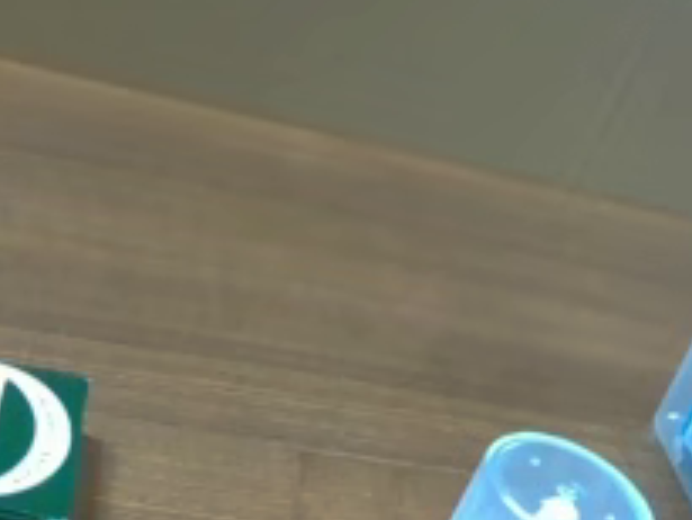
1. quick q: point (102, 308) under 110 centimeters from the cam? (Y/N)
Y
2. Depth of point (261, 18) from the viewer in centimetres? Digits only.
59.2
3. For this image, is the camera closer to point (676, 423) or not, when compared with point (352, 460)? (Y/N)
N
